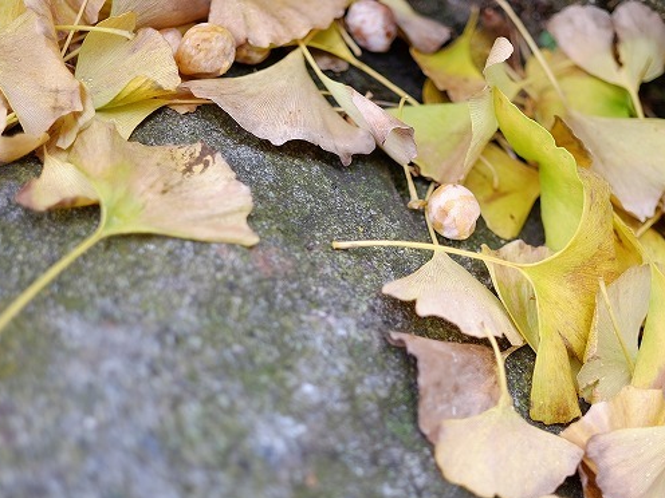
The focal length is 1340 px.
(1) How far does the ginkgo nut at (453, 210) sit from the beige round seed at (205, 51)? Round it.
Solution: 11 cm
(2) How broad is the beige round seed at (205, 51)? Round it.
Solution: 2 cm
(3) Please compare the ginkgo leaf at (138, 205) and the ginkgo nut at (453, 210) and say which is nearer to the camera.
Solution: the ginkgo leaf
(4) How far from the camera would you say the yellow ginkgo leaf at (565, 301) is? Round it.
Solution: 47 cm
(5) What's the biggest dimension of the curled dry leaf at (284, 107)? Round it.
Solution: 7 cm
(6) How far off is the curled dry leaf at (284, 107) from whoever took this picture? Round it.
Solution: 48 cm
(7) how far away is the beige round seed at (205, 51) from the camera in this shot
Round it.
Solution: 49 cm
